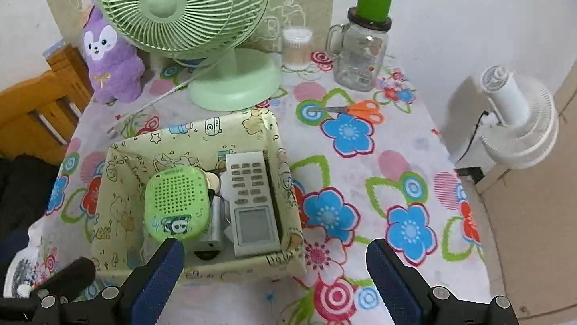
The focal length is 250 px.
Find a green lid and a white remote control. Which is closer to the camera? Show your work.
Green lid: at (373, 6), depth ≈ 27.6 cm
White remote control: at (255, 235), depth ≈ 23.3 cm
Depths: 23.3 < 27.6
Closer: white remote control
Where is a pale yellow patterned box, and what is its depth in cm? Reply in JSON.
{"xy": [202, 144], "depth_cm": 26.7}
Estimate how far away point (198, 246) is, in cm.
25.2
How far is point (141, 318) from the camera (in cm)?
6.8
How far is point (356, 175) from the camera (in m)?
0.325
